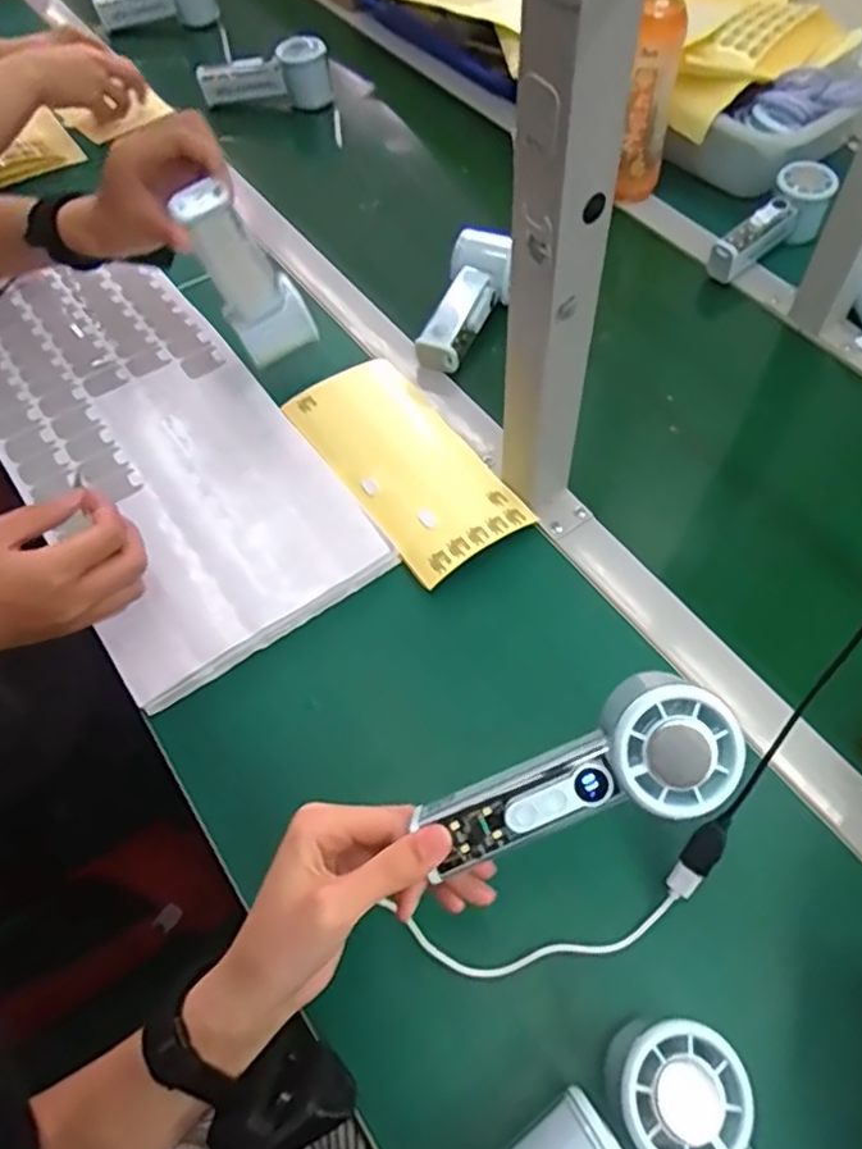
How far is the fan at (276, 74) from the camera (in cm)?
88.3
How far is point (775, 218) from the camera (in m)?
0.70
